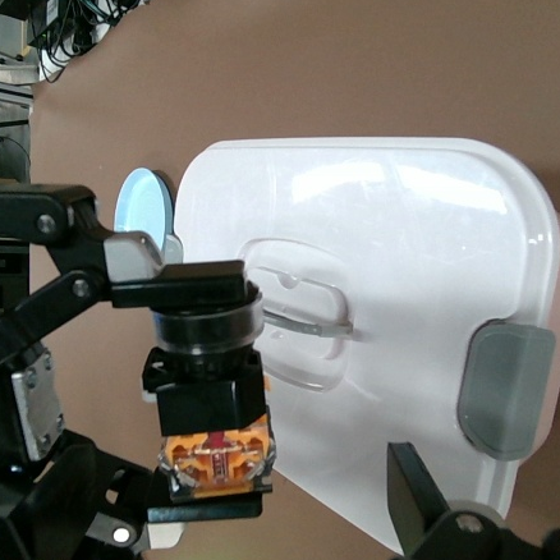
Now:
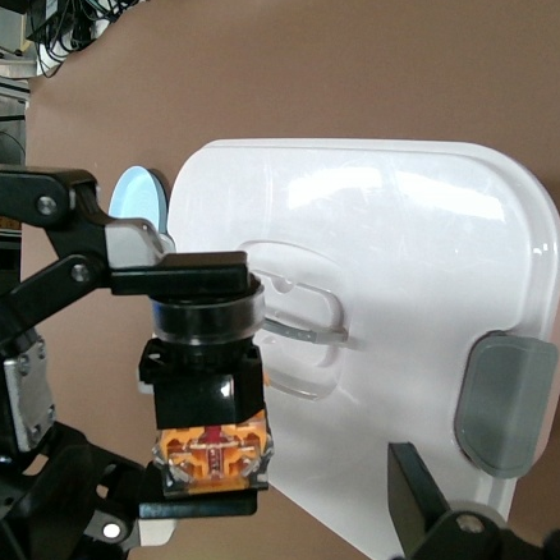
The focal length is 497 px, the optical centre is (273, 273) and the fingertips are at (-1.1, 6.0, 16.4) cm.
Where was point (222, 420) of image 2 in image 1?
[225, 426]
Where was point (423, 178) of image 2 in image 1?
[422, 171]
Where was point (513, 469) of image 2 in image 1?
[515, 452]
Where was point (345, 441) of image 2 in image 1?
[351, 434]
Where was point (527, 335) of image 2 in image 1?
[525, 323]
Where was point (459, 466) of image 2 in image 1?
[462, 450]
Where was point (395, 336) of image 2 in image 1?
[399, 327]
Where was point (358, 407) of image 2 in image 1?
[364, 397]
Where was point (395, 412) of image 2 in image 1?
[400, 401]
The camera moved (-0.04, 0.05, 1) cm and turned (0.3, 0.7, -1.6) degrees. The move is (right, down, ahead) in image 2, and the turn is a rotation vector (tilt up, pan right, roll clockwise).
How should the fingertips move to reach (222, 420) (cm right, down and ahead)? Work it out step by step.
Match in image 1: (225, 426)
Lens distortion: small
With the camera's turn undone = (225, 426) rotated by (-0.3, -0.7, 1.6) degrees = (214, 428)
Parallax in x = 214 - 222 = -8 px, too small to triangulate
Estimated depth ≈ 13.7 cm
Right of the camera = (x - centre x) * depth / focal length = (222 - 273) * 13.7 / 497 = -1.4 cm
Down from the camera = (y - centre y) * depth / focal length = (420 - 273) * 13.7 / 497 = 4.1 cm
From the fingertips = (right, down, depth) - fingertips = (-1.4, 4.1, 13.7) - (-1.1, 6.0, 16.4) = (-0.3, -1.9, -2.7) cm
Between the fingers? no
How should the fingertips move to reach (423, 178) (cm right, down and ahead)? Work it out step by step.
Match in image 1: (422, 171)
Lens distortion: small
With the camera's turn undone = (422, 171) rotated by (-0.3, -0.7, 1.6) degrees = (418, 178)
Parallax in x = 418 - 423 = -5 px, too small to triangulate
Estimated depth ≈ 26.7 cm
Right of the camera = (x - centre x) * depth / focal length = (423 - 273) * 26.7 / 497 = 8.1 cm
Down from the camera = (y - centre y) * depth / focal length = (178 - 273) * 26.7 / 497 = -5.1 cm
From the fingertips = (right, down, depth) - fingertips = (8.1, -5.1, 26.7) - (-1.1, 6.0, 16.4) = (9.2, -11.1, 10.3) cm
Between the fingers? no
